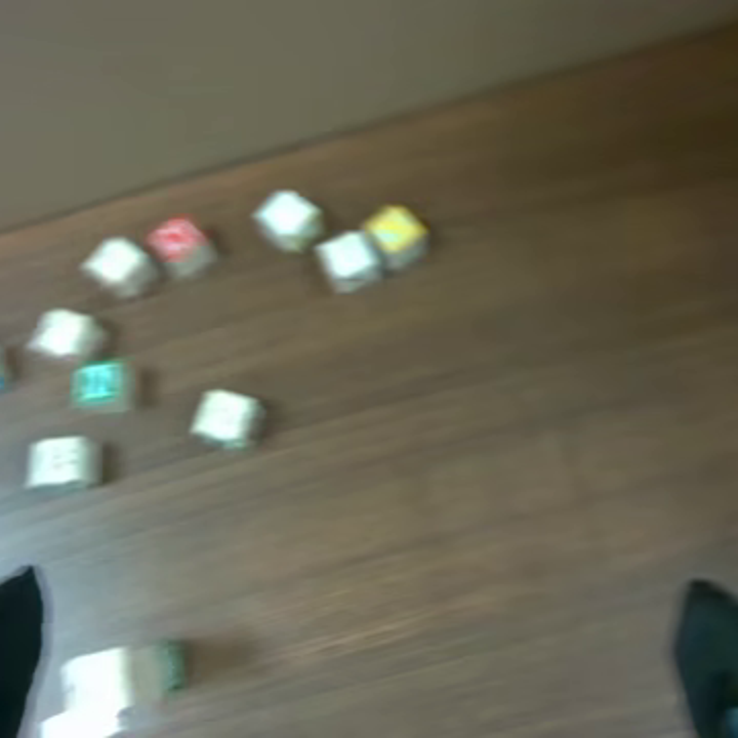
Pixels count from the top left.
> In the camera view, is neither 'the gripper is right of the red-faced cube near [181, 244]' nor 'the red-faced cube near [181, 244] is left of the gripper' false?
Yes
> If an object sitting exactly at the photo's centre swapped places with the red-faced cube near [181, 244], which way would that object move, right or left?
Left
